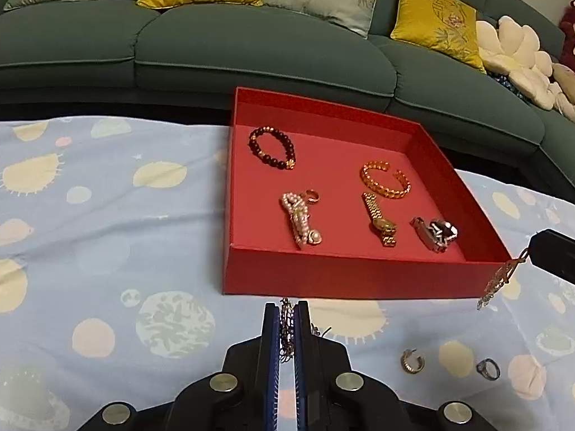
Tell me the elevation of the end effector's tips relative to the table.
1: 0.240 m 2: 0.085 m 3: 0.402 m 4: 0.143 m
2
